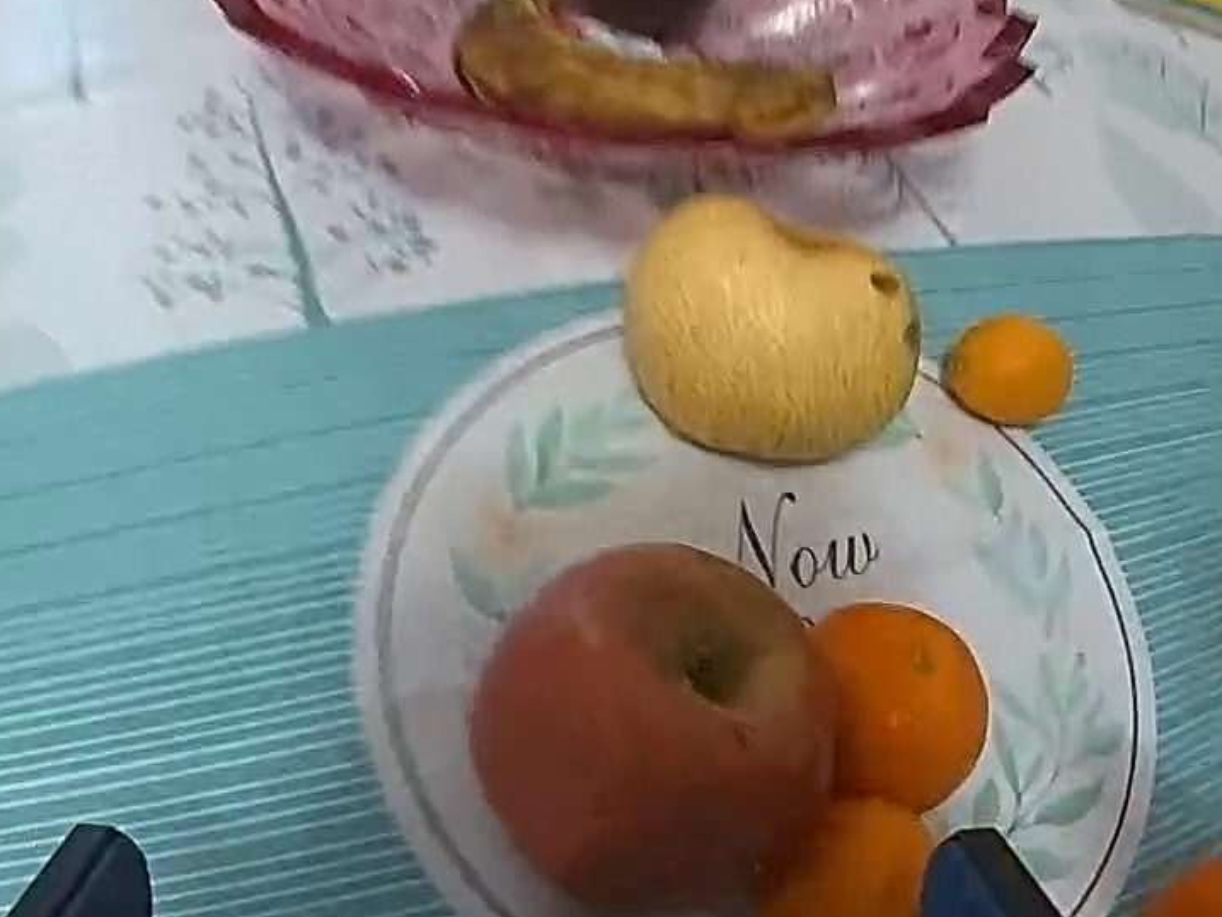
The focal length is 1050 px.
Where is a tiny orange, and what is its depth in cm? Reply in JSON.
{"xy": [1008, 370], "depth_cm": 26.1}
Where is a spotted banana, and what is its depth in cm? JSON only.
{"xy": [641, 80], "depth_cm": 27.7}
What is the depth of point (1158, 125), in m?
0.386
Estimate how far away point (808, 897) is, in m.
0.178
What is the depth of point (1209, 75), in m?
0.425
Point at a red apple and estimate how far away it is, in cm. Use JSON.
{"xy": [653, 728], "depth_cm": 16.4}
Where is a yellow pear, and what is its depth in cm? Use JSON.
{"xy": [769, 328], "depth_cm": 22.1}
